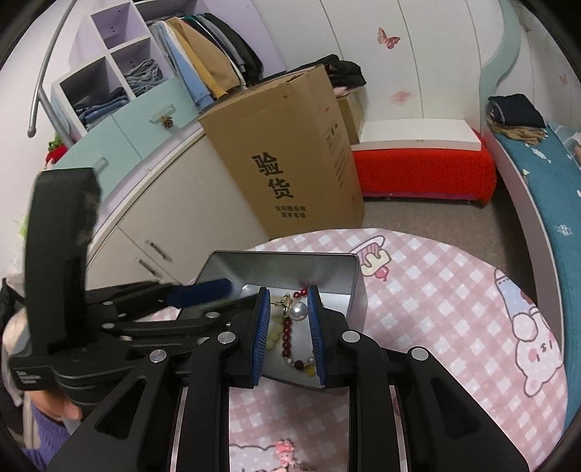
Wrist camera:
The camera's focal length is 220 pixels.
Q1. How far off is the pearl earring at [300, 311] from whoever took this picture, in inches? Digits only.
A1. 5.0

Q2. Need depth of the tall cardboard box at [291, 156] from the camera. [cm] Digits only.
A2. 75.4

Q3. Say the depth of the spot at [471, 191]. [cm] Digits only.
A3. 85.6

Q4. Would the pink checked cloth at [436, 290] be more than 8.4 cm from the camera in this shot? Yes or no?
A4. yes

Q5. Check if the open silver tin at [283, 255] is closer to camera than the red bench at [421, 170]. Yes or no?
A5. yes

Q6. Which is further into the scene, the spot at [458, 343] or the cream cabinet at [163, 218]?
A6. cream cabinet at [163, 218]

